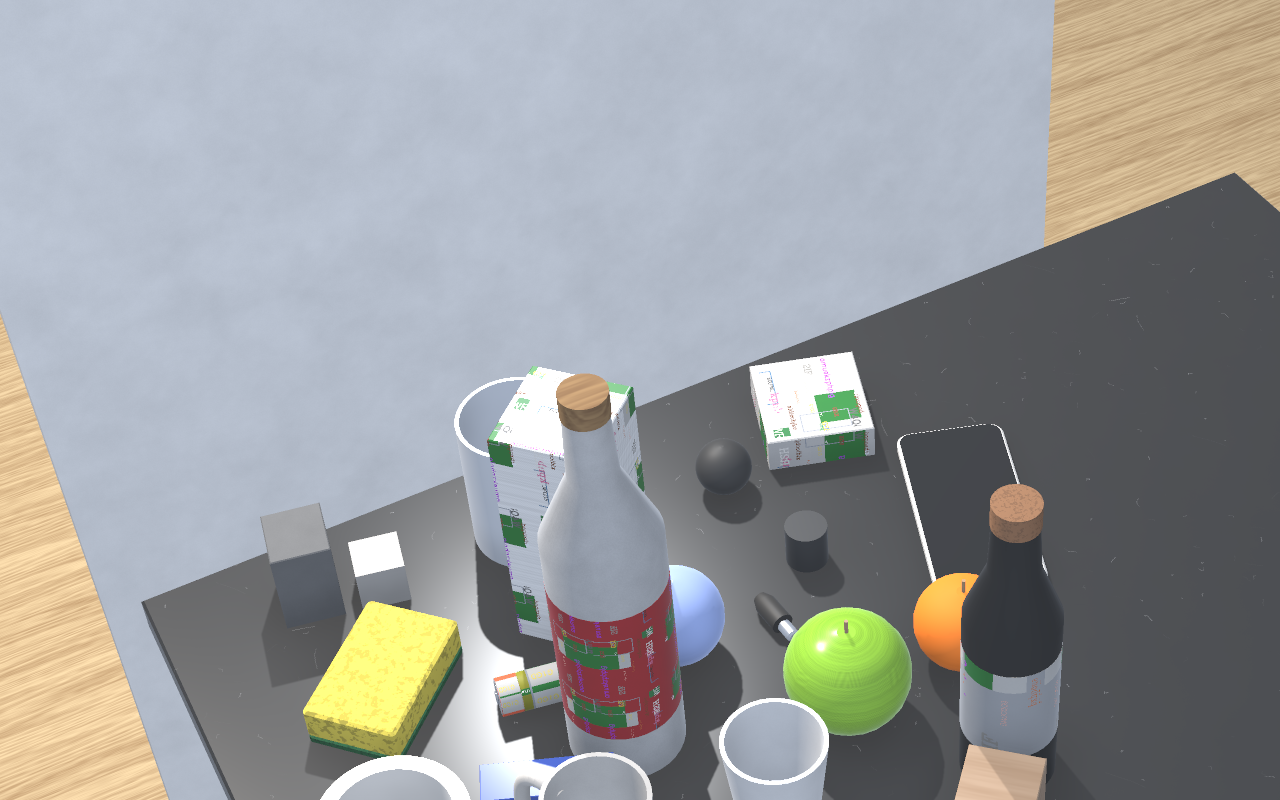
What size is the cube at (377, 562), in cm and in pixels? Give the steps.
True size ≈ 4.6 cm
Edge pixels: (372, 537), (387, 604)
Size in pixels = √((387 − 372)² + (604 − 537)²) = 69 px
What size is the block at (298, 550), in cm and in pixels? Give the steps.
True size ≈ 7.8 cm
Edge pixels: (289, 510), (315, 620)
Size in pixels = √((315 − 289)² + (620 − 510)²) = 113 px
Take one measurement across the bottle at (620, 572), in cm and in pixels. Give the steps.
True size ≈ 7.4 cm
Edge pixels: (544, 584), (668, 566)
Size in pixels = √((668 − 544)² + (584 − 566)²) = 125 px
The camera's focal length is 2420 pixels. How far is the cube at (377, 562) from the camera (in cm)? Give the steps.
Distance from the camera = focal length × true size ÷ size in pixels = 2420 × 4.6 ÷ 69 = 161.3 cm
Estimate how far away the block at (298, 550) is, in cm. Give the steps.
Distance from the camera = focal length × true size ÷ size in pixels = 2420 × 7.8 ÷ 113 = 167.0 cm
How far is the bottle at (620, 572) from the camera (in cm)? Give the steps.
Distance from the camera = focal length × true size ÷ size in pixels = 2420 × 7.4 ÷ 125 = 143.3 cm
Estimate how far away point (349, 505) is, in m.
2.101
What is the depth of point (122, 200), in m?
1.805
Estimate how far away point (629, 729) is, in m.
1.496
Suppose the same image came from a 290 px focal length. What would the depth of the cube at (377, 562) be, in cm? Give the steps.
Distance from the camera = focal length × true size ÷ size in pixels = 290 × 4.6 ÷ 69 = 19.3 cm
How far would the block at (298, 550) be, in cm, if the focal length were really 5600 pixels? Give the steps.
Distance from the camera = focal length × true size ÷ size in pixels = 5600 × 7.8 ÷ 113 = 386.5 cm
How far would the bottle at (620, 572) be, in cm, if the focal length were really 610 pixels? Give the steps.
Distance from the camera = focal length × true size ÷ size in pixels = 610 × 7.4 ÷ 125 = 36.1 cm
